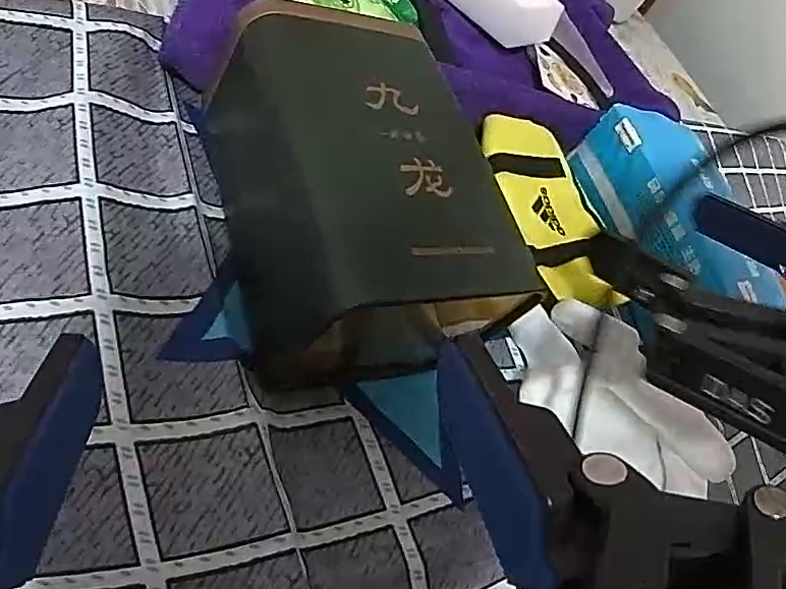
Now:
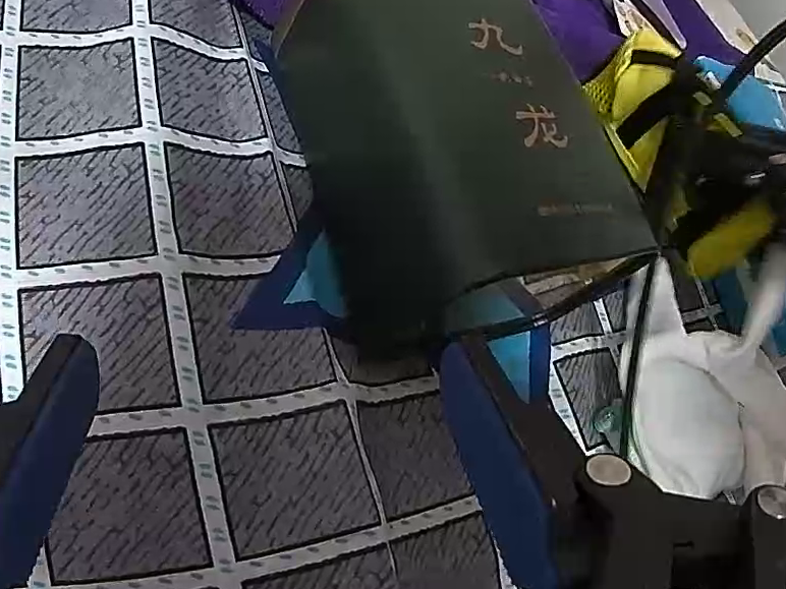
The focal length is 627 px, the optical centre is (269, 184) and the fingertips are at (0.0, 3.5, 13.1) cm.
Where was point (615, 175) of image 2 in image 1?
[500, 220]
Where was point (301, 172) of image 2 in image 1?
[222, 223]
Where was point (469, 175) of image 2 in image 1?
[354, 222]
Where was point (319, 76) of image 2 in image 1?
[236, 137]
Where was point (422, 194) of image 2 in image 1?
[312, 241]
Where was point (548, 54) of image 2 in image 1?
[444, 112]
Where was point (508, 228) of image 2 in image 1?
[385, 268]
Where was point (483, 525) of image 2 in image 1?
[393, 537]
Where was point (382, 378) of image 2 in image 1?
[293, 406]
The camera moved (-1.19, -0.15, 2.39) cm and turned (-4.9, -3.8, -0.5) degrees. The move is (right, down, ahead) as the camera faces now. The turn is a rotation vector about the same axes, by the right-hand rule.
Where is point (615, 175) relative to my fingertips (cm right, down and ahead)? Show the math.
Match in image 1: (500, 220)
Lens distortion: too large to triangulate
Depth by eye ≈ 15.9 cm
Right of the camera ≈ 9.8 cm
Down from the camera ≈ -0.3 cm
Offset = (right, down, depth) − fingertips = (9.8, -0.3, 15.9) − (0.0, 3.5, 13.1) = (9.8, -3.8, 2.8) cm
Would the fingertips close on that exact spot? no
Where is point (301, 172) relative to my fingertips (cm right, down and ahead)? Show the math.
Match in image 1: (222, 223)
Lens distortion: small
Without the rotation = (222, 223) rotated by (4.9, 3.8, 0.5) degrees = (264, 169)
Disparity in x = 264 − 301 = -37 px
Pixels from centre = 264 − 269 = -5 px
Depth = (focal length × move right − pixels from centre × move ahead) ÷ disparity = (627 × (-1.19) − (-5) × 2.39) ÷ (-37) = (-746.13 − (-11.95)) ÷ (-37) = -734.18 ÷ (-37) = 19.8 cm
Right of the camera = (x − centre x) × depth ÷ focal length = (301 − 269) × 19.8 ÷ 627 = 1.0 cm
Down from the camera = (y − centre y) × depth ÷ focal length = (172 − 184) × 19.8 ÷ 627 = -0.4 cm
Offset = (right, down, depth) − fingertips = (1.0, -0.4, 19.8) − (0.0, 3.5, 13.1) = (1.0, -3.9, 6.7) cm
Would the fingertips close on that exact spot? no
